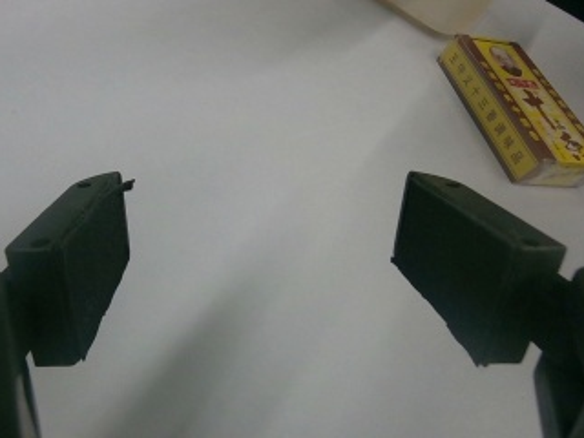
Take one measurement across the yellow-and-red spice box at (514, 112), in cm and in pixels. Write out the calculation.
Physical size ≈ 12.9 cm
Edge pixels: (455, 37), (573, 185)
Apparent size = √((573 - 455)² + (185 - 37)²) = 189 px
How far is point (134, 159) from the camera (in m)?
0.181
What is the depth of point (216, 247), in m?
0.167
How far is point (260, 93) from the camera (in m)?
0.229
